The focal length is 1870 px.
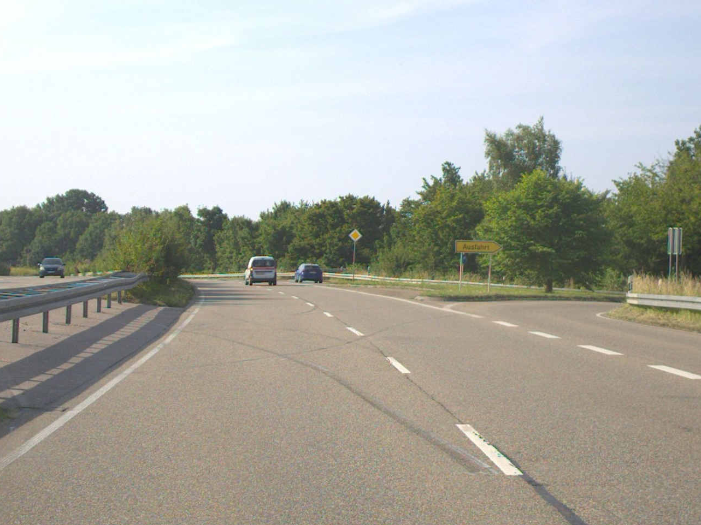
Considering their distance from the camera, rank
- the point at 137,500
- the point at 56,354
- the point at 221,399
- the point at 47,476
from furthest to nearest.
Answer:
the point at 56,354 > the point at 221,399 > the point at 47,476 > the point at 137,500

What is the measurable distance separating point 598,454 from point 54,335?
1787 centimetres

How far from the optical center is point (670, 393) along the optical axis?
21133mm

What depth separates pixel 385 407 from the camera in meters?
18.8

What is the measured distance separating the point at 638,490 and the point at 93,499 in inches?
141

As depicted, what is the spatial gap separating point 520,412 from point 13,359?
28.0 ft

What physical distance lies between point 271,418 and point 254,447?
2.72 metres

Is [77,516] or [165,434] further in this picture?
[165,434]

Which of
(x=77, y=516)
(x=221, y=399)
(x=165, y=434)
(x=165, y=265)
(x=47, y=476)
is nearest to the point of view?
(x=77, y=516)

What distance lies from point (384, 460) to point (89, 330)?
795 inches

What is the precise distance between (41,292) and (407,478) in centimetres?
1829

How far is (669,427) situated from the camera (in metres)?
17.0

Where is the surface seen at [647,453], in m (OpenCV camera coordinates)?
(2.30, 1.48, 14.55)

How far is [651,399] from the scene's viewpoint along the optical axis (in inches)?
790

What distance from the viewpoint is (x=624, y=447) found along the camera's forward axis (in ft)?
49.6

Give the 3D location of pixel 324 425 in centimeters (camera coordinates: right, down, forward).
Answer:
(-24, 147, 1694)

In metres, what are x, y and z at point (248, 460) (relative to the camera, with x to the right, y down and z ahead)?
(-0.76, 1.47, 13.95)

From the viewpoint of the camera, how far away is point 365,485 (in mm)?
12475

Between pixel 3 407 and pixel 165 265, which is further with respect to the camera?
pixel 165 265

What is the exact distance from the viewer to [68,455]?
559 inches

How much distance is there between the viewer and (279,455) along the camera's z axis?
1426cm

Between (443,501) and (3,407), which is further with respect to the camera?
(3,407)

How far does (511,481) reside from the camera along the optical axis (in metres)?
12.7
